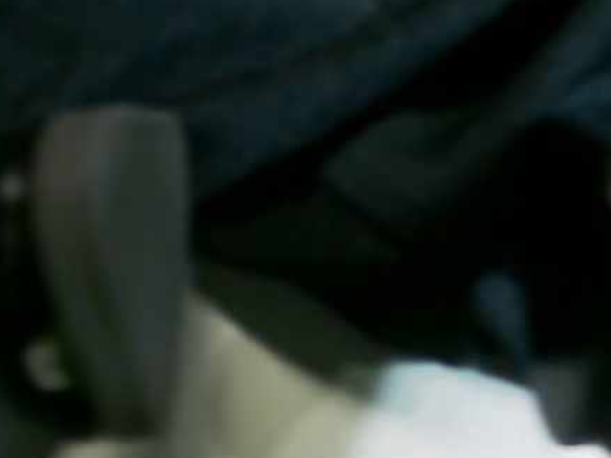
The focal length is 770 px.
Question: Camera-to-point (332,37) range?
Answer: Approx. 115 mm

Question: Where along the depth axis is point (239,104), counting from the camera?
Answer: Approx. 109 mm

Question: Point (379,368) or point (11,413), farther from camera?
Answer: Point (379,368)

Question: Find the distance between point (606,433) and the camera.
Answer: Approx. 88 mm

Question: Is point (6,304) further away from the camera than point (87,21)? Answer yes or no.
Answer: No

